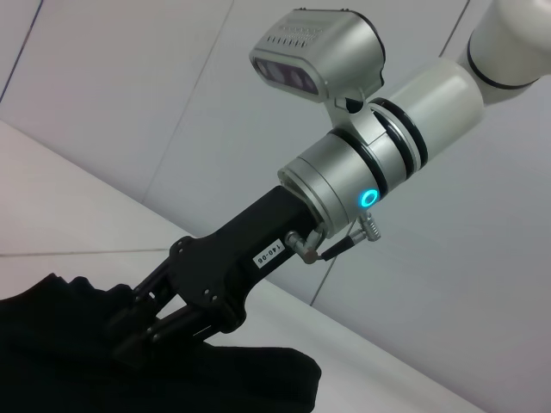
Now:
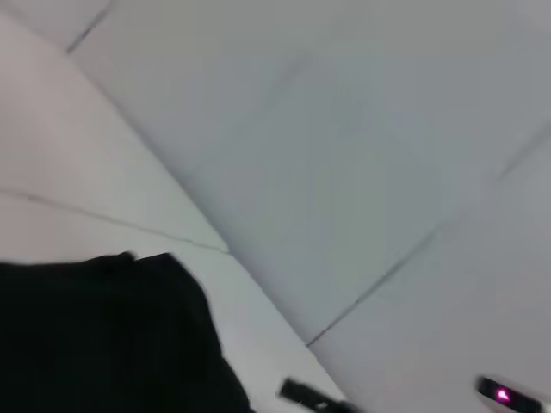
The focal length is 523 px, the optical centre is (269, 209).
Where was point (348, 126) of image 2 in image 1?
[274, 89]
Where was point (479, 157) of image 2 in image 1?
[403, 71]
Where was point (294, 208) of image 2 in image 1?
[254, 184]
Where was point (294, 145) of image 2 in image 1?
[232, 126]
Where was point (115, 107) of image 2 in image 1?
[54, 153]
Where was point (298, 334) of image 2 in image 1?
[300, 297]
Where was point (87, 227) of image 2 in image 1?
[48, 266]
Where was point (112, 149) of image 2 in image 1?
[59, 191]
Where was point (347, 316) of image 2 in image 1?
[338, 263]
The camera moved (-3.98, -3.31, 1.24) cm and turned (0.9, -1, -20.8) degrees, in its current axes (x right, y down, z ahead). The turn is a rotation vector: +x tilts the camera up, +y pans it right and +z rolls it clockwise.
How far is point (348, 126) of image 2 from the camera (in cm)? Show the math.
Same point in image 1: (274, 89)
Lens distortion: small
Corrected for the turn = (274, 89) rotated by (-0.9, 1, 20.8) degrees = (324, 109)
Parallax in x = 324 - 348 = -24 px
Pixels from centre = 324 - 269 = 55 px
Depth = (focal length · move right - pixels from centre · move ahead) / parallax = (523 · (-3.98) - 55 · 1.24) / (-24) = (-2081.54 - 68.2) / (-24) = -2149.74 / (-24) = 89.6 cm
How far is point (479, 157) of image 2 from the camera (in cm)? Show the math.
Same point in image 1: (403, 71)
Lens distortion: small
Corrected for the turn = (403, 71) rotated by (-0.9, 1, 20.8) degrees = (451, 137)
Parallax in x = 451 - 479 = -28 px
Pixels from centre = 451 - 269 = 182 px
Depth = (focal length · move right - pixels from centre · move ahead) / parallax = (523 · (-3.98) - 182 · 1.24) / (-28) = (-2081.54 - 225.68) / (-28) = -2307.22 / (-28) = 82.4 cm
